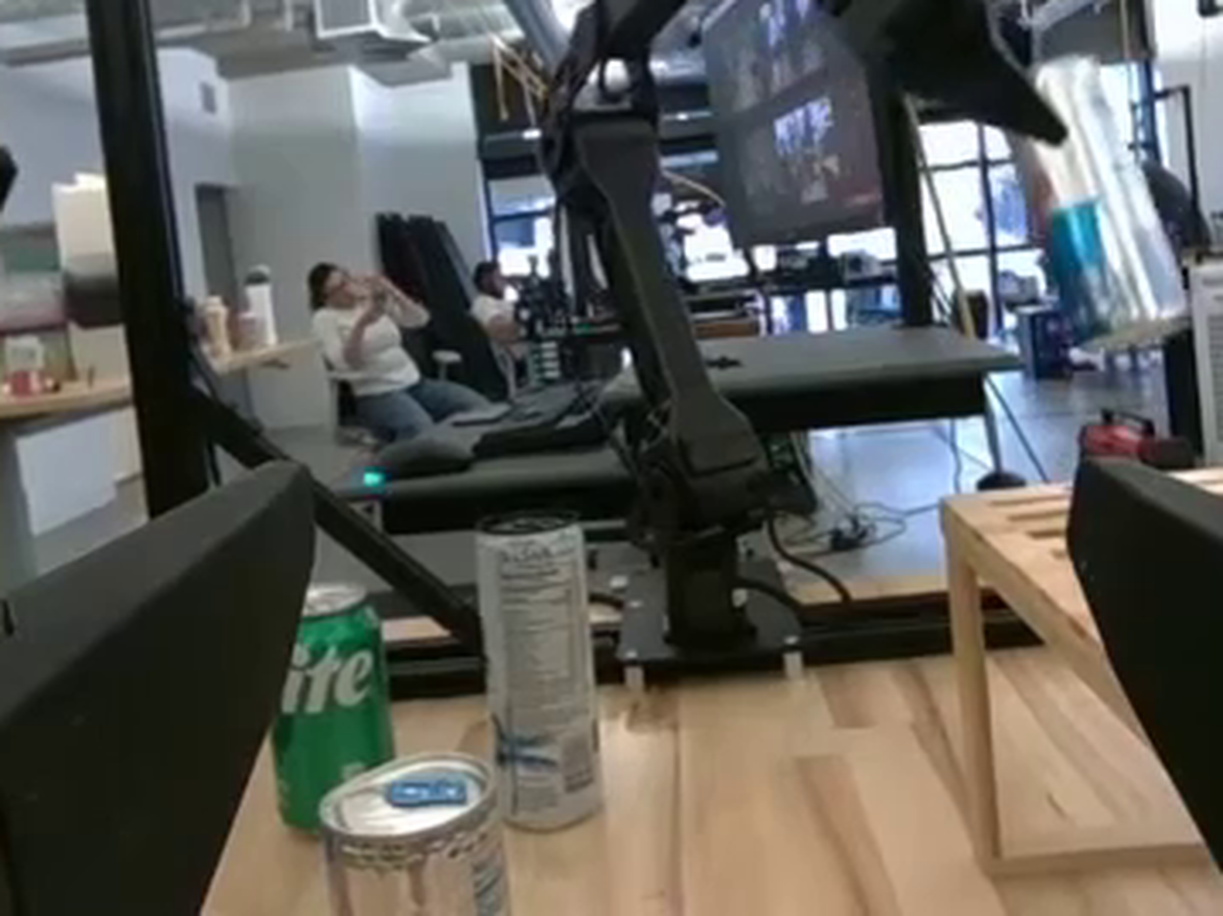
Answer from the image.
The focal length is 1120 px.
If you extend the line from the green aluminium soda can at column 332, row 716 through the slim can at column 529, row 546 beyond the slim can at column 529, row 546, does it keep heading right or left horizontally?
1) left
2) right
2) right
Which side of the green aluminium soda can at column 332, row 716 would I tap, left or right as seen in the image, to move it closer to the slim can at column 529, row 546?
1) left
2) right
1) left
If you rotated this photo by 180 degrees, would the slim can at column 529, row 546 be the lower of the two, compared with the green aluminium soda can at column 332, row 716?
1) no
2) yes
2) yes
